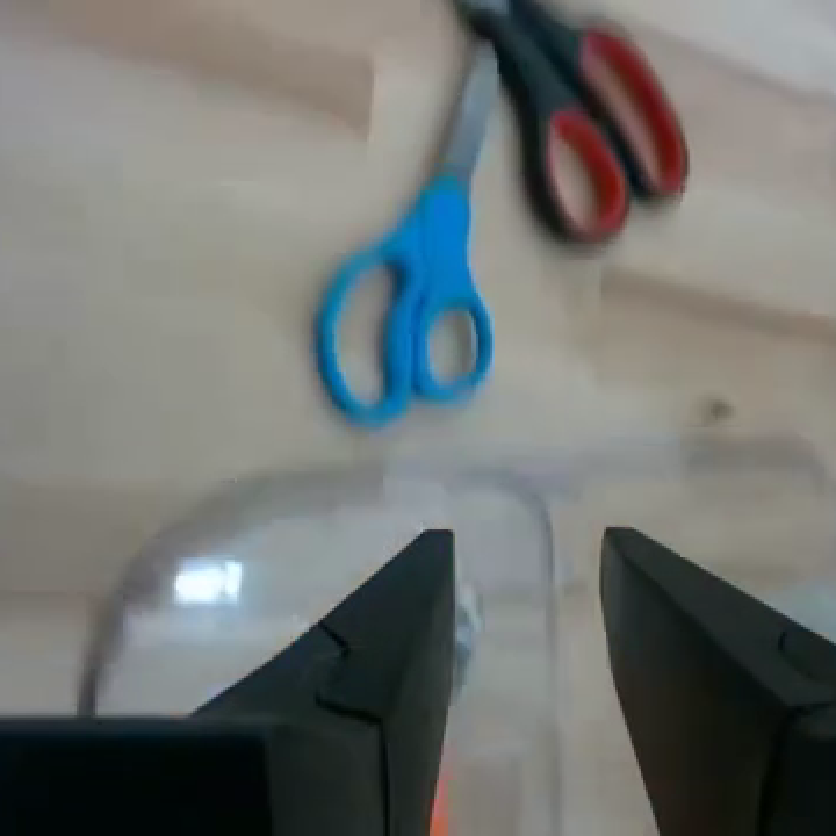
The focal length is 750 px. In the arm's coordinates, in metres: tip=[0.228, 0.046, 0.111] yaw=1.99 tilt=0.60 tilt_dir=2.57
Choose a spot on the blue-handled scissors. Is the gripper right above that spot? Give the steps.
Blue-handled scissors: at (423, 247)
Spot straight below the gripper: (278, 476)
Error right in the picture ≈ 0.046 m
Error up in the picture ≈ 0.071 m
Picture right, in the arm's axes = (cos(yaw), sin(yaw)) = (cos(1.99), sin(1.99)) = (-0.407, 0.913)
Picture up, in the arm's axes = (-sin(yaw), cos(yaw)) = (-0.913, -0.407)
Move = error right × picture right + error up × picture up = 0.046 × (-0.407, 0.913) + 0.071 × (-0.913, -0.407) = (-0.084, 0.013) m
Target = tip + move = (0.228, 0.046) + (-0.084, 0.013) = (0.144, 0.059) m
Length of the move = √((-0.084)² + 0.013²) = 0.085 m
Lined up (within 0.02 m)? 0.085 ≥ 0.02, so no
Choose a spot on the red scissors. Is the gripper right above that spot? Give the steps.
Red scissors: at (593, 107)
Spot straight below the gripper: (278, 476)
Error right in the picture ≈ 0.113 m
Error up in the picture ≈ 0.128 m
Picture right, in the arm's axes = (cos(yaw), sin(yaw)) = (cos(1.99), sin(1.99)) = (-0.407, 0.913)
Picture up, in the arm's axes = (-sin(yaw), cos(yaw)) = (-0.913, -0.407)
Move = error right × picture right + error up × picture up = 0.113 × (-0.407, 0.913) + 0.128 × (-0.913, -0.407) = (-0.163, 0.051) m
Target = tip + move = (0.228, 0.046) + (-0.163, 0.051) = (0.065, 0.097) m
Length of the move = √((-0.163)² + 0.051²) = 0.171 m
Lined up (within 0.02 m)? 0.171 ≥ 0.02, so no
